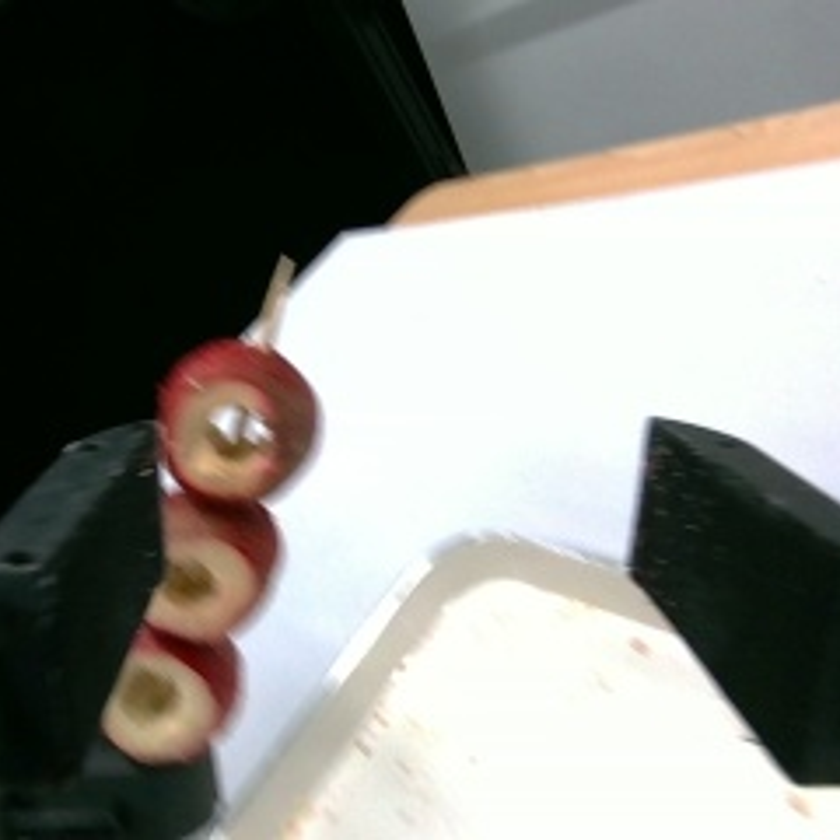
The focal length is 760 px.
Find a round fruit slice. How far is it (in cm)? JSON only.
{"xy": [169, 708], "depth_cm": 15.1}
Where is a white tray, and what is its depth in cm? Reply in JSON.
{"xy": [474, 736], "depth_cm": 22.6}
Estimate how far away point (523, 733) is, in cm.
21.8
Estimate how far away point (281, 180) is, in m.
1.413
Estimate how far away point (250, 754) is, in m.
0.275
